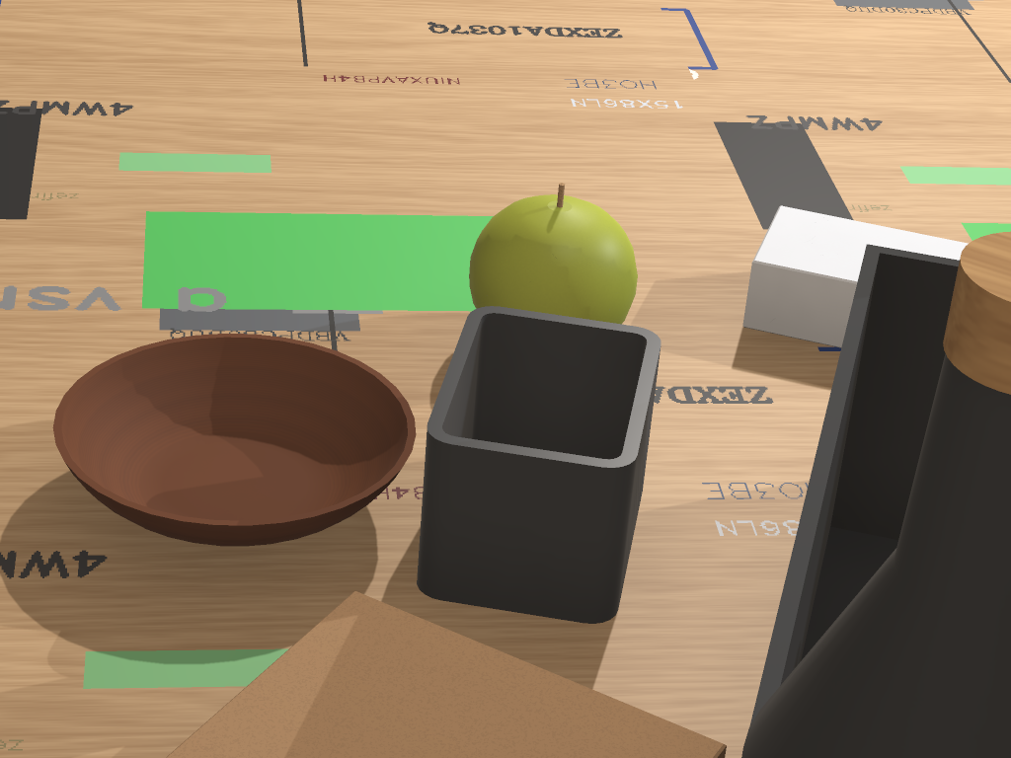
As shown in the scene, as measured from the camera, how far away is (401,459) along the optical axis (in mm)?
819

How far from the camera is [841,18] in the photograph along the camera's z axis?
1315 mm

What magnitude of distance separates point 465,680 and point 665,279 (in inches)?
13.80

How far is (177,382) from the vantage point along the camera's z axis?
2.881 feet

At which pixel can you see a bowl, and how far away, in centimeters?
(234, 437), 87.2 centimeters

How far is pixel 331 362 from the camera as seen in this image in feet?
2.887

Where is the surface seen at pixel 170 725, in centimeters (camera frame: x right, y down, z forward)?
(-10.8, 11.2, 72.9)

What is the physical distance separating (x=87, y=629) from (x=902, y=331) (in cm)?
30.5

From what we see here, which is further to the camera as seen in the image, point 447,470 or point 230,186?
point 230,186

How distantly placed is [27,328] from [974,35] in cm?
62.5

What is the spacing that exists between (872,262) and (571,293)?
0.162 meters

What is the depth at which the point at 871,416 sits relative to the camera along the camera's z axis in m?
0.824

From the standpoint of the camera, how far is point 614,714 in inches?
27.57

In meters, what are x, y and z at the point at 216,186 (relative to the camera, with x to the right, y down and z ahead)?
(-0.137, -0.091, 1.067)

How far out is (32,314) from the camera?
0.950m

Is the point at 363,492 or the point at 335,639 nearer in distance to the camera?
the point at 335,639

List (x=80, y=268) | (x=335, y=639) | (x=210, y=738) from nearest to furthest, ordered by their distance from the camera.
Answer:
1. (x=210, y=738)
2. (x=335, y=639)
3. (x=80, y=268)

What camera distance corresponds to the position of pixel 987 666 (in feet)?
1.341
